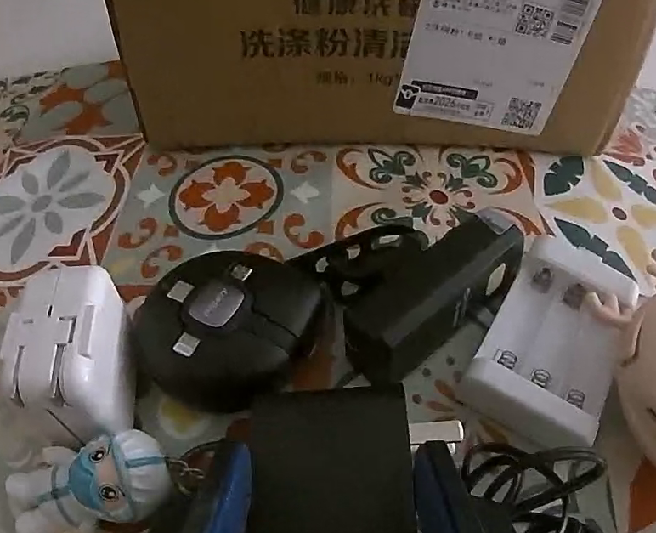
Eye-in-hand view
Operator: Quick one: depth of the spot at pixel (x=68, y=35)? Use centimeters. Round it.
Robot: about 36 cm
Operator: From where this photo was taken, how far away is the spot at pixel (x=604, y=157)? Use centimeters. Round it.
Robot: about 26 cm
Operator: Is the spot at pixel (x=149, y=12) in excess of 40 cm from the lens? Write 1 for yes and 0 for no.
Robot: 0
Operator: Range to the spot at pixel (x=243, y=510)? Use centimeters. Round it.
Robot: about 10 cm
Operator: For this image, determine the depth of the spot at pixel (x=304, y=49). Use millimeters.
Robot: about 204 mm
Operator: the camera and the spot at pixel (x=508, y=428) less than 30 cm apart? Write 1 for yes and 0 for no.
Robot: 1
